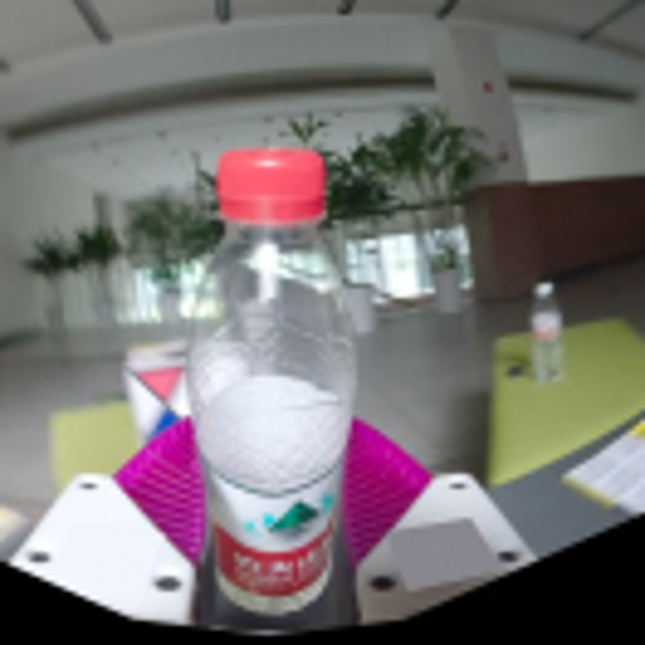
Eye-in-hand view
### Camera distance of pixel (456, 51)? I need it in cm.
365.0 centimetres.

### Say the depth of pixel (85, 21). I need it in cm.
260.7 centimetres.

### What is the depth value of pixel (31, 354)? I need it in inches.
157.0 inches.

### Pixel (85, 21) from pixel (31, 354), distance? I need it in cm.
355.3 centimetres.

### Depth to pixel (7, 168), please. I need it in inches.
182.5 inches.

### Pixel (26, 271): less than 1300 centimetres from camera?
Yes.

